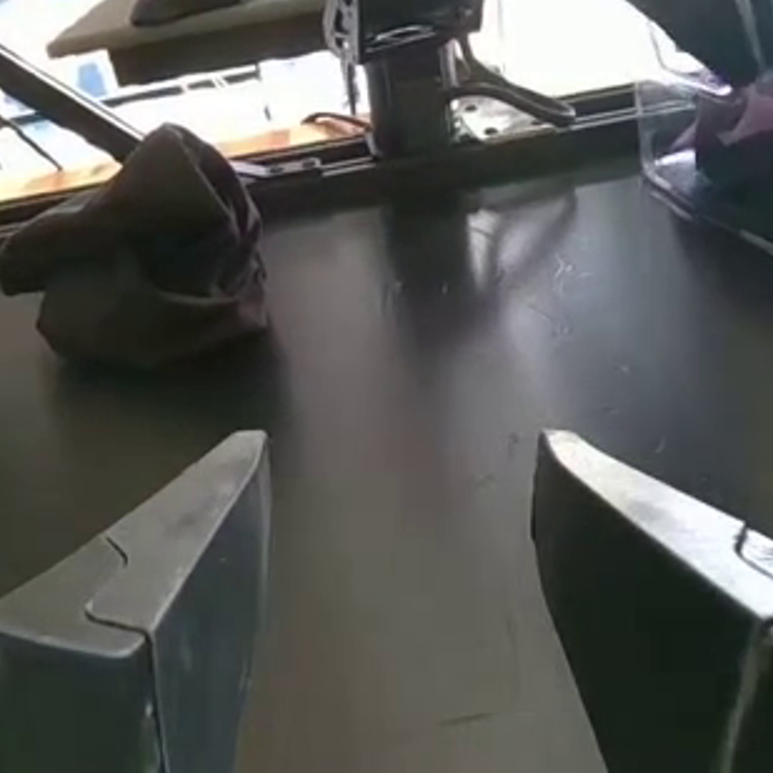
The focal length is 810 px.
### Does the black towel measure wider than 70 millimeters across?
[a] Yes
[b] No
a

### From where this photo was taken, how far away is the black towel?
[a] 358 millimeters
[b] 651 millimeters
[c] 1183 millimeters
[d] 197 millimeters
a

